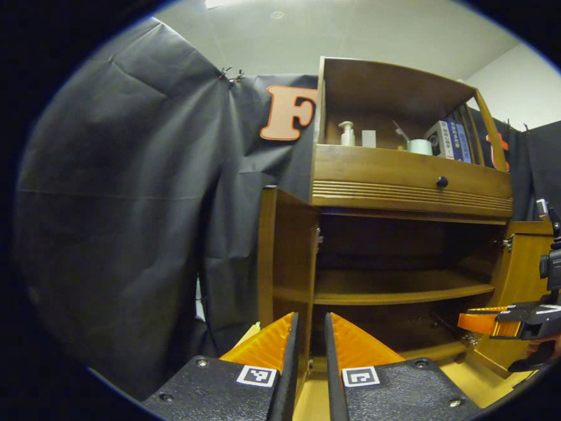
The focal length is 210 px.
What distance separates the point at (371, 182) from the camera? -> About 343 millimetres
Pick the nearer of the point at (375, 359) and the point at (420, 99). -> The point at (375, 359)
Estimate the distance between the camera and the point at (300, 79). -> About 786 millimetres
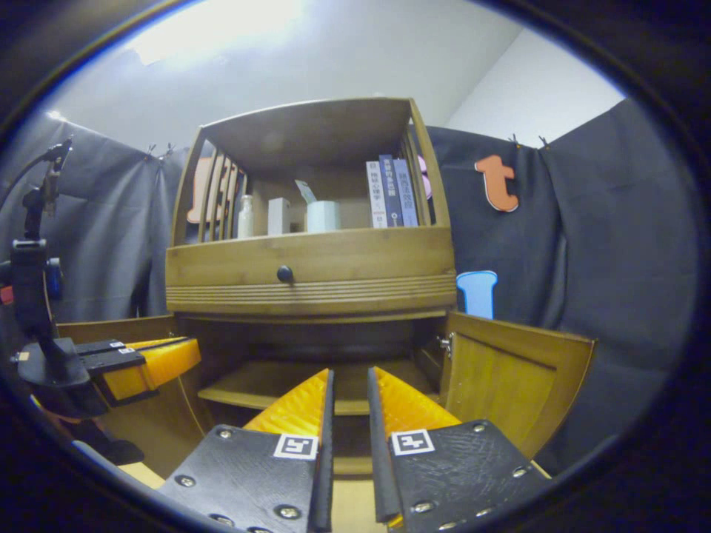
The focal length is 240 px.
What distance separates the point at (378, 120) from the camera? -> About 567 millimetres
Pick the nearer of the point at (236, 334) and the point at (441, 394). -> The point at (441, 394)
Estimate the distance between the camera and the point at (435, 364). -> About 437 millimetres
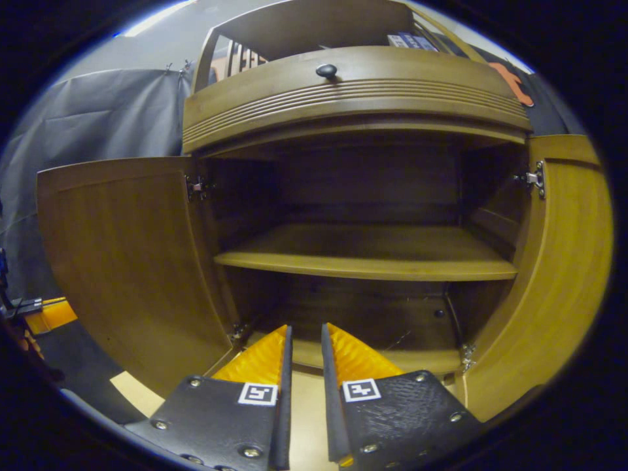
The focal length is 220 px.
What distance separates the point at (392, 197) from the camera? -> About 518 millimetres
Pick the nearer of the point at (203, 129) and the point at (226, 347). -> The point at (203, 129)
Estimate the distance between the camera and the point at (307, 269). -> About 339 millimetres
